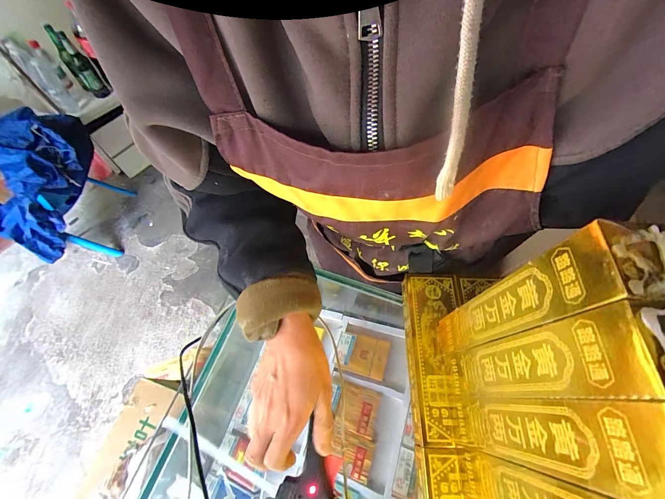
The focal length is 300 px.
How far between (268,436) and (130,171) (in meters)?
1.758

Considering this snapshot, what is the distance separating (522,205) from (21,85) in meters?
2.225

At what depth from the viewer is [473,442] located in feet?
0.908

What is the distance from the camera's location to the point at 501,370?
0.239 m

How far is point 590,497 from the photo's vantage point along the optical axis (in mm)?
157

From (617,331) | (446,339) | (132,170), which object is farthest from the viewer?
(132,170)

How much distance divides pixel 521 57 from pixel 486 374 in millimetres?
237

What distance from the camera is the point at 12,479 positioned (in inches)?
39.80

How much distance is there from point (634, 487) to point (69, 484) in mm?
1506

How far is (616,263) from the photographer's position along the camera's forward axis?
5.81 inches

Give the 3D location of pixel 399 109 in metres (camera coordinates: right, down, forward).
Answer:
(0.037, -0.078, 0.167)

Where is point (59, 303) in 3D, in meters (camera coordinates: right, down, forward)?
(-1.169, 0.231, 1.280)

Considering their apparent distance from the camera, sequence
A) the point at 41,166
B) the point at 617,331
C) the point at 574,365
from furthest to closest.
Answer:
the point at 41,166 > the point at 574,365 > the point at 617,331

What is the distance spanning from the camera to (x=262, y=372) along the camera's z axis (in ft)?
1.043

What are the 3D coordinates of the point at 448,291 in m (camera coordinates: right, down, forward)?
(0.151, 0.055, 0.390)

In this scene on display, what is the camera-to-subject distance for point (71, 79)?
1392 millimetres

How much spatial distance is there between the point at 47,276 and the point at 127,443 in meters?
1.260

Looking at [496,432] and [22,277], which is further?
[22,277]

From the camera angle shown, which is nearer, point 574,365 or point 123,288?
point 574,365

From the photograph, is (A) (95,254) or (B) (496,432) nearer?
(B) (496,432)

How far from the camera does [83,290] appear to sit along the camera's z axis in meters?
1.282

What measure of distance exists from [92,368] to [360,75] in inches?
57.00

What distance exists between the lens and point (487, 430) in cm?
25.4
